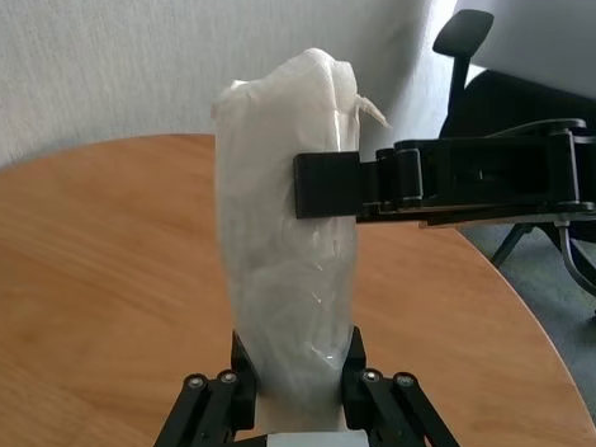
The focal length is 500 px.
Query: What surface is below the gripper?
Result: A round wooden tabletop
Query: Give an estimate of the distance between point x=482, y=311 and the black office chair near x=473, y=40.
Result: 0.851m
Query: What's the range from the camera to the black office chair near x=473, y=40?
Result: 1.066m
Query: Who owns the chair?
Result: The photo doesn't show who owns the chair, so I can't tell.
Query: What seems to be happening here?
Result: Gripping a white, plastic-wrapped object
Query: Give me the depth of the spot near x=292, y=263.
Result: 0.150m
